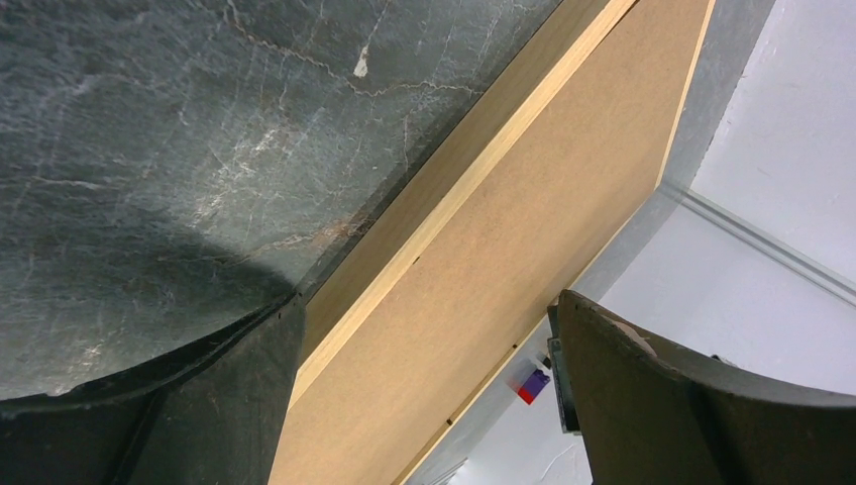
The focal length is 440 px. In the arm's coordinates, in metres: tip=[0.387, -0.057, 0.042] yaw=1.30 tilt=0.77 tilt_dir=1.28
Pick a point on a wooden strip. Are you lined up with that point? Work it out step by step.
Wooden strip: pixel (461, 162)
Spot straight below the gripper: (390, 263)
Error right in the picture ≈ 0.038 m
Error up in the picture ≈ 0.025 m
Picture right, in the arm's axes = (cos(yaw), sin(yaw)) = (cos(1.30), sin(1.30)) = (0.267, 0.964)
Picture up, in the arm's axes = (-sin(yaw), cos(yaw)) = (-0.964, 0.267)
Move = error right · picture right + error up · picture up = 0.038 · (0.267, 0.964) + 0.025 · (-0.964, 0.267) = (-0.014, 0.043) m
New position = tip + move = (0.387, -0.057) + (-0.014, 0.043) = (0.373, -0.014) m
Length of the move = √((-0.014)² + 0.043²) = 0.045 m
Lined up (within 0.02 m)? 0.045 ≥ 0.02, so no
